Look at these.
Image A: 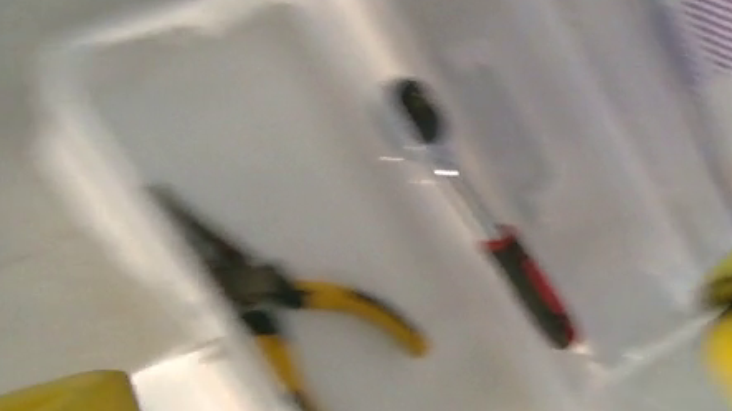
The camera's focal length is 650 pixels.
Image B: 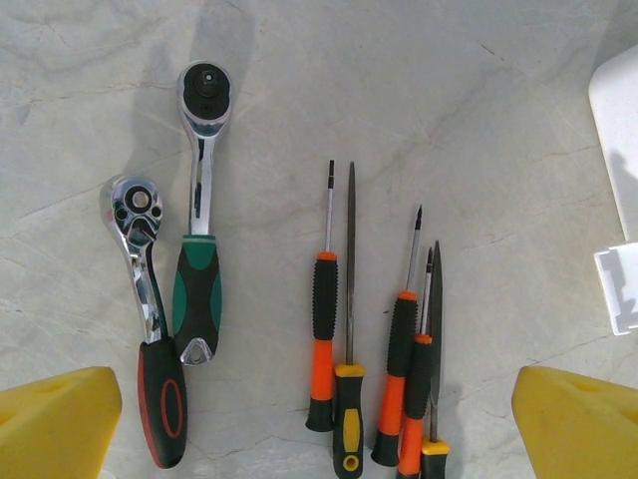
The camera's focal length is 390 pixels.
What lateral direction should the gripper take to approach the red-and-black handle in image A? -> Right
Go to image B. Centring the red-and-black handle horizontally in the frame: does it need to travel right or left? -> Right
